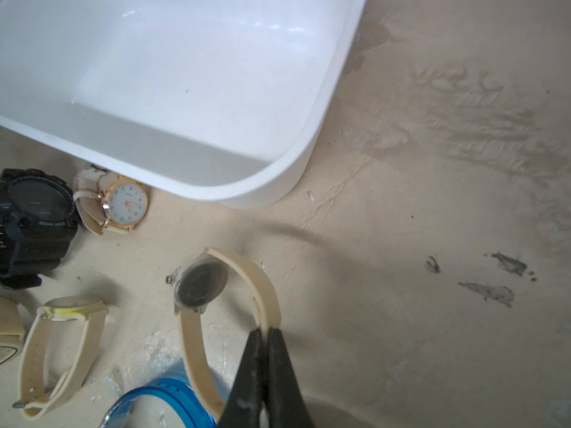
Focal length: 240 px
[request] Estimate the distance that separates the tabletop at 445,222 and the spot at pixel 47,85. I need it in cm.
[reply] 31.5 centimetres.
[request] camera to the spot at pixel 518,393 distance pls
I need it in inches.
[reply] 5.2 inches.
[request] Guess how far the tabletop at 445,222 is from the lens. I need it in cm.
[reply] 15.3 centimetres.
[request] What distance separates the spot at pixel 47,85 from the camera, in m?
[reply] 0.183 metres.
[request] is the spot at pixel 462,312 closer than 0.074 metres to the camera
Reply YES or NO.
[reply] NO.
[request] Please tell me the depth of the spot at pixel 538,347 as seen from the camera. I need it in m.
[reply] 0.135 metres.
